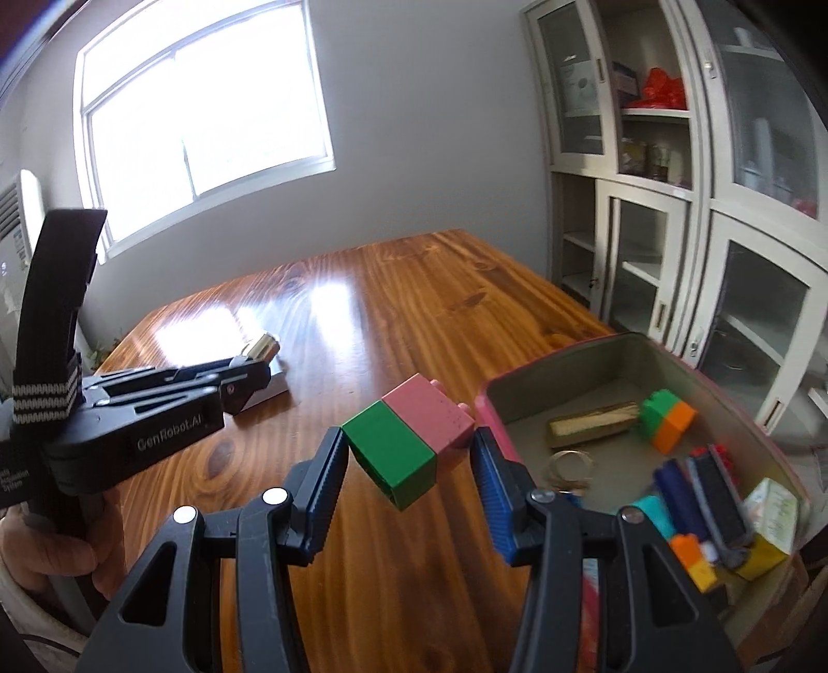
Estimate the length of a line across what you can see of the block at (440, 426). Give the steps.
Actual size ≈ 3.7 cm
Edge pixels: (405, 381), (464, 457)
Apparent size = sqrt((464 - 405)^2 + (457 - 381)^2) = 96 px
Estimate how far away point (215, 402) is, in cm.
11.8
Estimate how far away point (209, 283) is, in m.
1.250
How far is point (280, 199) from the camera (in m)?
1.140
